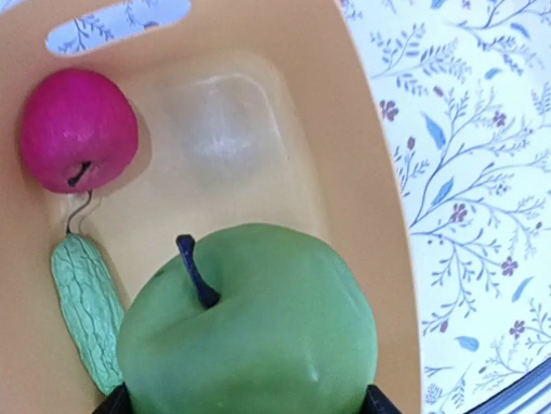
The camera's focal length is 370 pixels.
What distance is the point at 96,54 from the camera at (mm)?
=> It's about 187 mm away.
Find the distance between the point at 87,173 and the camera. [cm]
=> 19.4 cm, roughly.
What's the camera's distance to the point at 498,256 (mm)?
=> Somewhere near 270 mm.
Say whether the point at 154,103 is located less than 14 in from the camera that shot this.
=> Yes.
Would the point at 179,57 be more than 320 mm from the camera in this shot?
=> No.
